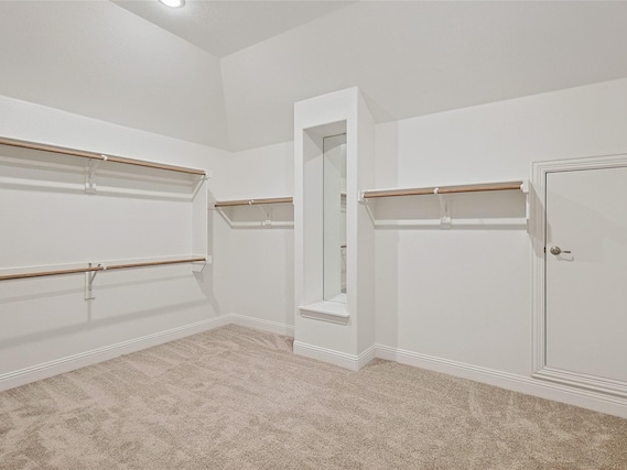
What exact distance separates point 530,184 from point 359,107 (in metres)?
1.46

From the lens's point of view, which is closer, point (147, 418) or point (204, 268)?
point (147, 418)

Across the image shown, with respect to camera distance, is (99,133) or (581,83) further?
(99,133)

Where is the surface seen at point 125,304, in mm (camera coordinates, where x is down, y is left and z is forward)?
(661, 1787, 3261)

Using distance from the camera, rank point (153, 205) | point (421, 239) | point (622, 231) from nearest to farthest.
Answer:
point (622, 231) → point (421, 239) → point (153, 205)

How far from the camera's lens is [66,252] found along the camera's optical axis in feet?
9.50

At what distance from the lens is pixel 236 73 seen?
3.24 meters

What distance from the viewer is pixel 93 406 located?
2.31 metres

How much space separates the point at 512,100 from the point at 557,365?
195cm

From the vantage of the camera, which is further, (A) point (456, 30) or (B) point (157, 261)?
(B) point (157, 261)

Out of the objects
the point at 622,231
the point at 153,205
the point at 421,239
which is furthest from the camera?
the point at 153,205

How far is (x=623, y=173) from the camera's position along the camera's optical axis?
6.86ft

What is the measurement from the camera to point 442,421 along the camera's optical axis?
207 cm

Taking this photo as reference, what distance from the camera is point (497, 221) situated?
2545 millimetres

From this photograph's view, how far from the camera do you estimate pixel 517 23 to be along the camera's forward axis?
210cm

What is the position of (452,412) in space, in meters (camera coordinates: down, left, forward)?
(1.16, -0.91, 2.17)

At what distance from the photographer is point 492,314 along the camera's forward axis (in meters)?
2.57

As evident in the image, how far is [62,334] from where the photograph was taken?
2.85 meters

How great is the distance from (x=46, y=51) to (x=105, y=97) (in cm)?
50

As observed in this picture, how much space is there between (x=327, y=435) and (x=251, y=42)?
3.01 metres

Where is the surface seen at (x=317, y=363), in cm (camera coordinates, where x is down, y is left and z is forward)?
(114, -4, 299)

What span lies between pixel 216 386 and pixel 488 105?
3.01 m

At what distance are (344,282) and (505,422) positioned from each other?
1.73 meters
